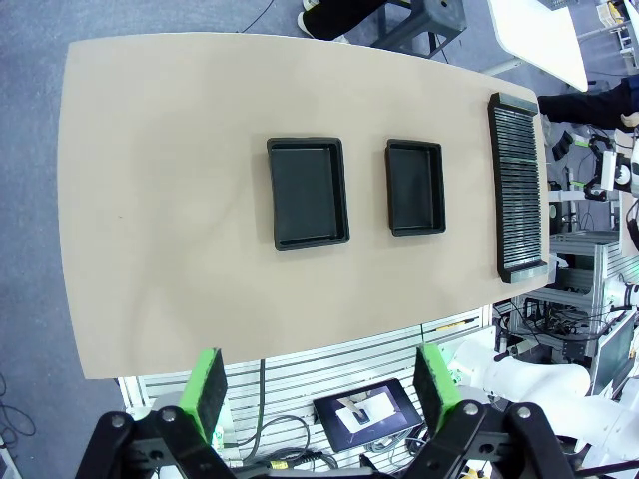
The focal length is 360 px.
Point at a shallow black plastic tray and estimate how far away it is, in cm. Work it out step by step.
Location: (307, 165)
Endpoints: (304, 138), (312, 246)
Apparent size = √((312 − 304)² + (246 − 138)²) = 108 px
True size ≈ 18.9 cm
Distance from the camera = focal length × true size / apparent size = 360 × 18.9 / 108 = 63.0 cm
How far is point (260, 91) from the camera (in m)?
0.592
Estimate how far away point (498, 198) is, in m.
0.817
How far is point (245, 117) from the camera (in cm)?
58.6
